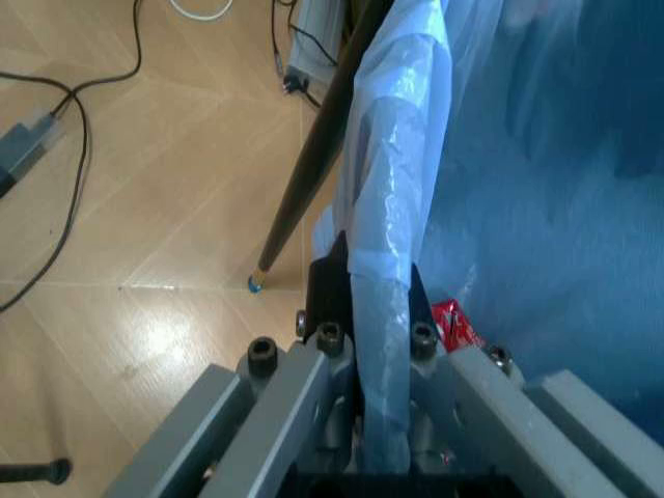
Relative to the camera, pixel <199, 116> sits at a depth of 86.0 centimeters.
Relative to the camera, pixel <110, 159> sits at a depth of 76.8 centimeters.
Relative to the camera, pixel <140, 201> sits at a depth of 76.8 centimeters.
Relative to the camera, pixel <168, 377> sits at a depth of 70.8 centimeters.
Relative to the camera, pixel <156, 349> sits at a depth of 71.3 centimeters.
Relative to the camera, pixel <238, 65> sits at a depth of 92.9 centimeters.
